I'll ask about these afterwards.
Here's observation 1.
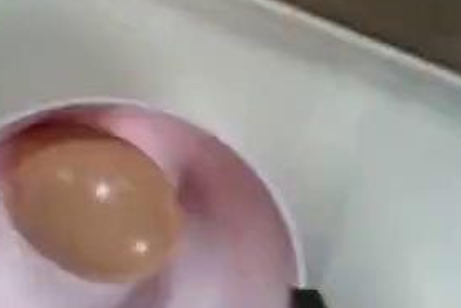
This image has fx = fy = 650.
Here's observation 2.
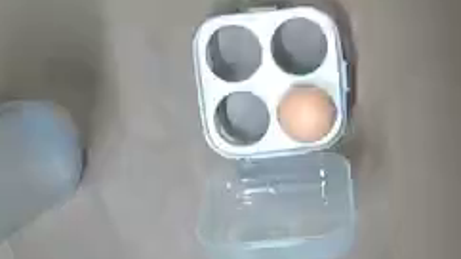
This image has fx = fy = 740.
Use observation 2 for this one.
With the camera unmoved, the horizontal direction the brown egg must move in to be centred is left.
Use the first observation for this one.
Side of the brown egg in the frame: left.
